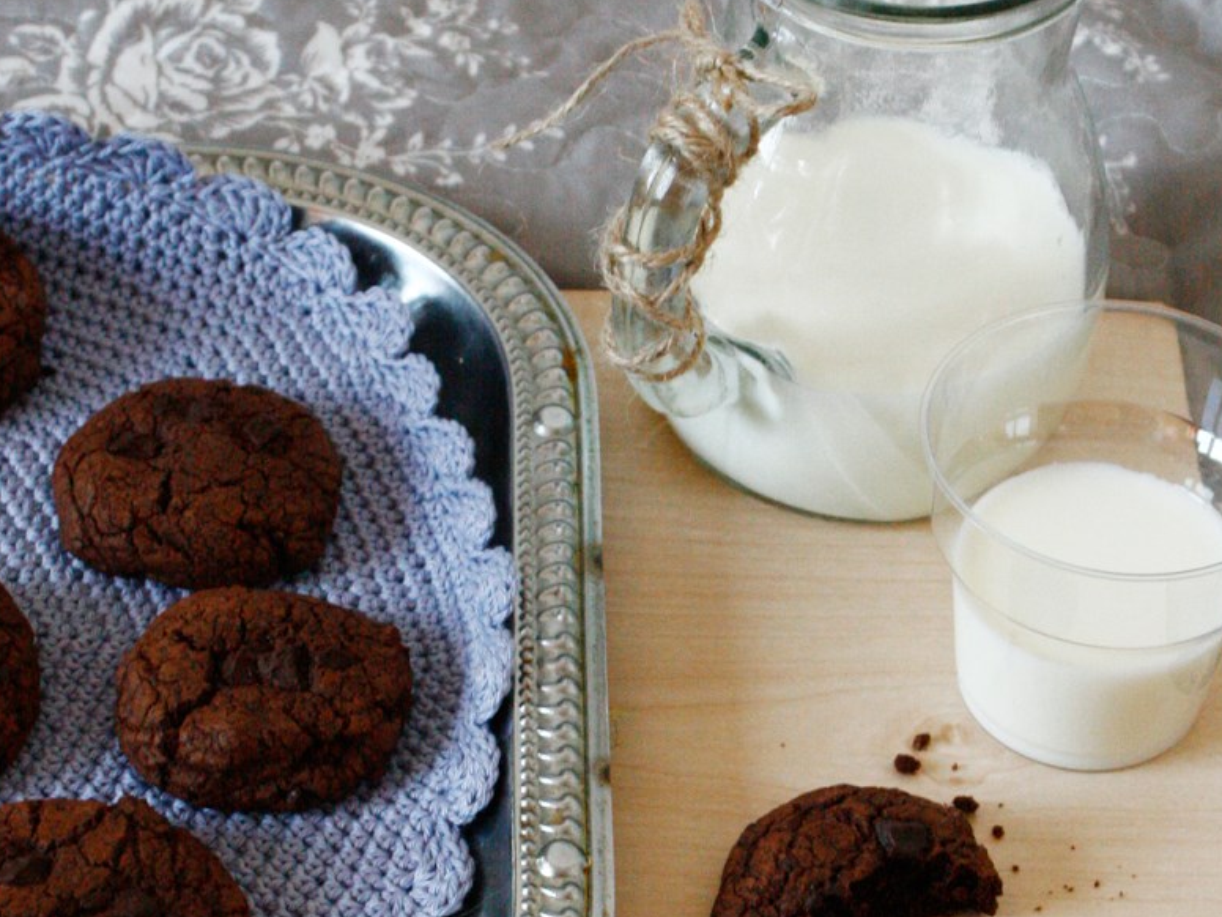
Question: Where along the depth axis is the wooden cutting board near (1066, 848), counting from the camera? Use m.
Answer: 0.671 m.

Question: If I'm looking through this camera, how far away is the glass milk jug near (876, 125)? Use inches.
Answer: 27.5 in.

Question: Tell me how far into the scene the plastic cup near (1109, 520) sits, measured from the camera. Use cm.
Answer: 68.5 cm.

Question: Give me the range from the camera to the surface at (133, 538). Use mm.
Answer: 679 mm.

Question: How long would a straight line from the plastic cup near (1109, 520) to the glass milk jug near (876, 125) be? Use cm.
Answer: 9.3 cm.

